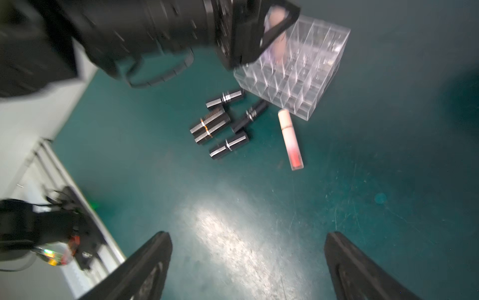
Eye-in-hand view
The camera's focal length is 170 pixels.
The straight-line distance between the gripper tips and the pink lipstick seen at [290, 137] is 0.20 m.
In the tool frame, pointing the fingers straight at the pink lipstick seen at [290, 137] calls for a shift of 0.07 m to the right and 0.02 m down.
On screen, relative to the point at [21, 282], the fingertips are higher.
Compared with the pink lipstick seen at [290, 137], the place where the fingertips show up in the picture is lower.
